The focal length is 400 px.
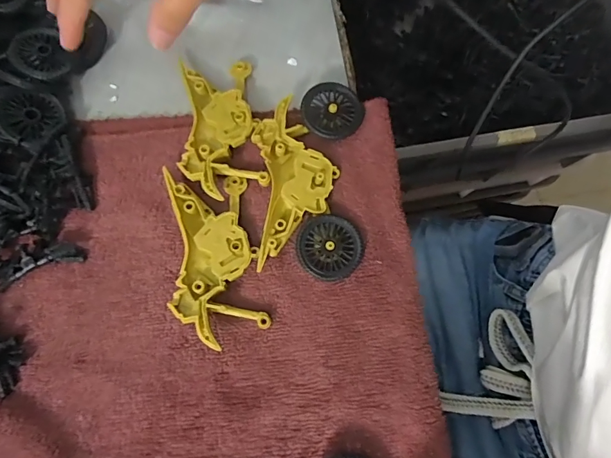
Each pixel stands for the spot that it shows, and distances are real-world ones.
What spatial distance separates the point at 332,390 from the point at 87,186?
0.189m

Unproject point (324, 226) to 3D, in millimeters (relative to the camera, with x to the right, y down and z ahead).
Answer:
(11, -1, 237)

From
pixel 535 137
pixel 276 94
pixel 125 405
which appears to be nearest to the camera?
pixel 125 405

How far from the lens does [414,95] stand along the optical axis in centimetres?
51.6

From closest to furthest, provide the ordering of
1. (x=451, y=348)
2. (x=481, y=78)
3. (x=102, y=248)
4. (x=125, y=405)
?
(x=125, y=405), (x=102, y=248), (x=451, y=348), (x=481, y=78)

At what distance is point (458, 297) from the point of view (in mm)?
399

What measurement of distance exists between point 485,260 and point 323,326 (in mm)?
242

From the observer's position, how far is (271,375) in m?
0.223

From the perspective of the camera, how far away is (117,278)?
0.773 ft

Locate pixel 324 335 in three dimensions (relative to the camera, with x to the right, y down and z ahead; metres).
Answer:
(0.011, 0.060, 0.228)

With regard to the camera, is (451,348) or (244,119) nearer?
(244,119)

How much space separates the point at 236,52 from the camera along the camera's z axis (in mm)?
280

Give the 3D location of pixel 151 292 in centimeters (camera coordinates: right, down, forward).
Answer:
(-8.9, 3.7, 23.3)

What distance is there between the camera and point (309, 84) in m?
0.274

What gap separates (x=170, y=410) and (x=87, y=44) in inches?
9.17

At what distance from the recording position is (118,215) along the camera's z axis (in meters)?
0.245

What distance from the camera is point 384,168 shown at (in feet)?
0.815

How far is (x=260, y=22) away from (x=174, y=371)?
0.786 feet

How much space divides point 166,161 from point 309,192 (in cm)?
9.3

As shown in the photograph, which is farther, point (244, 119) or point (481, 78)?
point (481, 78)

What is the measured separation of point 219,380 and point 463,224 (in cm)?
36.1

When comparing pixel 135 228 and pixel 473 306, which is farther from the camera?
pixel 473 306

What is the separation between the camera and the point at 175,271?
0.236 m
